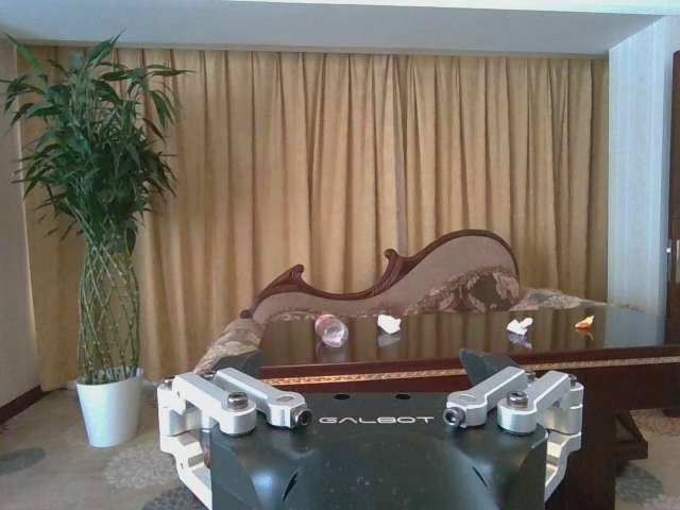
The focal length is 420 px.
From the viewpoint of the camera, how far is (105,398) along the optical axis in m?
2.15

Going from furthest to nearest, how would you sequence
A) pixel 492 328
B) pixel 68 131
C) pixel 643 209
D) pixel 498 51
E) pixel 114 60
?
pixel 498 51 → pixel 114 60 → pixel 643 209 → pixel 68 131 → pixel 492 328

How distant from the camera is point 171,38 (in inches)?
105.16

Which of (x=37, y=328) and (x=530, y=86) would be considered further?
(x=530, y=86)

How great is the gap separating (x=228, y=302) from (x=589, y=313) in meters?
2.33

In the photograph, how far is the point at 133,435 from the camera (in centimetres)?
228.6

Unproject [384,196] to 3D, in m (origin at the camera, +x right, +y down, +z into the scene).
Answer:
(0.298, -0.465, 3.036)

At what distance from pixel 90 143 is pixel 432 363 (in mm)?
2023

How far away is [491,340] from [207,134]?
251.7 cm

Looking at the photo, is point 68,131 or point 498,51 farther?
point 498,51

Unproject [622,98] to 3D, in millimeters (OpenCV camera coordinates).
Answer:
(1801, -1047, 2686)

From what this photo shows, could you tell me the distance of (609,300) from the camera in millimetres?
2780

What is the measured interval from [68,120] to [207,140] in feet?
3.10

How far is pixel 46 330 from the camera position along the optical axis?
9.323 ft

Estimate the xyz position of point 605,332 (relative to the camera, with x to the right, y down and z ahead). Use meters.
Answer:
(0.689, 0.189, 1.095)

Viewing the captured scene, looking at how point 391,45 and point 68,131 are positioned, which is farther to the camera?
point 391,45

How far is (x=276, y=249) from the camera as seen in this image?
3025 mm

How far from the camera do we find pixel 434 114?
3.10 meters

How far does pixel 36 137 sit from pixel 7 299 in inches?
42.41

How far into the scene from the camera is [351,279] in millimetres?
3095

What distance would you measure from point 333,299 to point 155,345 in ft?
4.52

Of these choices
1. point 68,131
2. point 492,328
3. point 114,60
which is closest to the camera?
point 492,328

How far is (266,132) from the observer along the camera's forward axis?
116.32 inches
